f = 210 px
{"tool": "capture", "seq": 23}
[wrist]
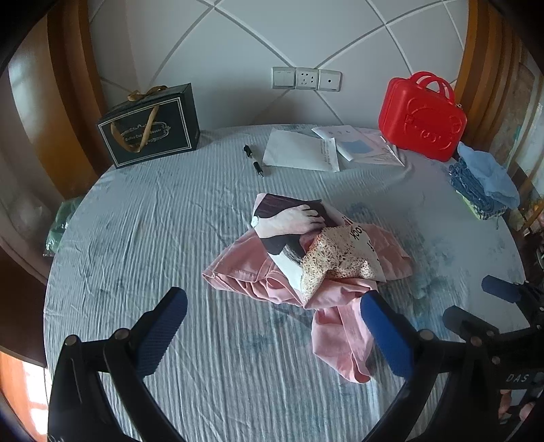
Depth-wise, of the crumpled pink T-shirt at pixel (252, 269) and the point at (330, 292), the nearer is the point at (330, 292).
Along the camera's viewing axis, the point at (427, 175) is 51.2 centimetres out.
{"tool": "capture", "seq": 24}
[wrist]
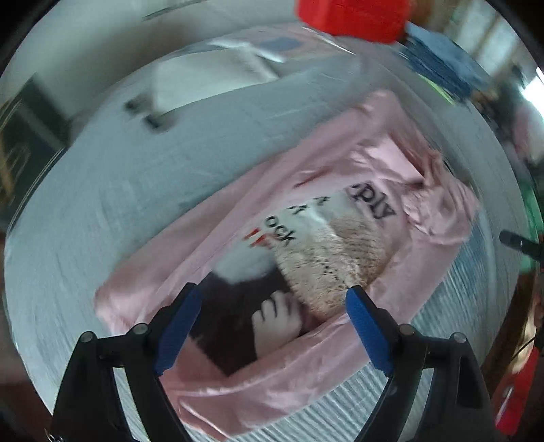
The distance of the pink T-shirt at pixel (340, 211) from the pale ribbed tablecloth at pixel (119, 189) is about 28.5 centimetres.
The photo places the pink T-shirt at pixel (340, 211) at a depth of 23.3 centimetres.
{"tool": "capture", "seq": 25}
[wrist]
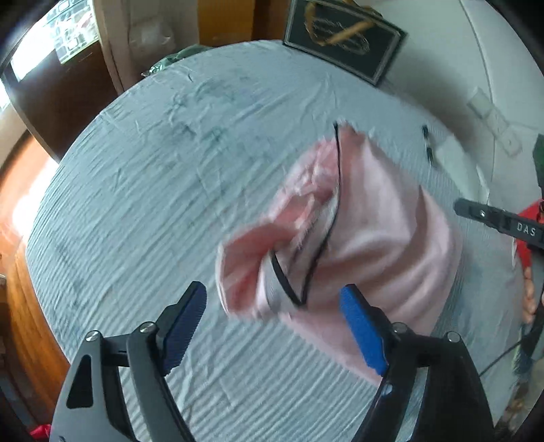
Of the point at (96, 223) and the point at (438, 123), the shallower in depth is the point at (96, 223).
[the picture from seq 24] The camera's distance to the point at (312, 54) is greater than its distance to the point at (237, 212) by 13.5 centimetres.
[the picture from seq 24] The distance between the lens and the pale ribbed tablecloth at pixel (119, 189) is 22.4 centimetres.
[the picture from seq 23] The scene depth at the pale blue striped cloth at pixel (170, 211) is 41.0 centimetres.
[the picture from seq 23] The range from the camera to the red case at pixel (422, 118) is 46.2 centimetres.
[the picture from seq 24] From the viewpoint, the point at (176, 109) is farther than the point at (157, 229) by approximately 4.7 centimetres.
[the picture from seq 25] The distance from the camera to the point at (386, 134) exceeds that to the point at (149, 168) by 8.5 centimetres.
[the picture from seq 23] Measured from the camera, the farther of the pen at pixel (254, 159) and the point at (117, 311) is the pen at pixel (254, 159).
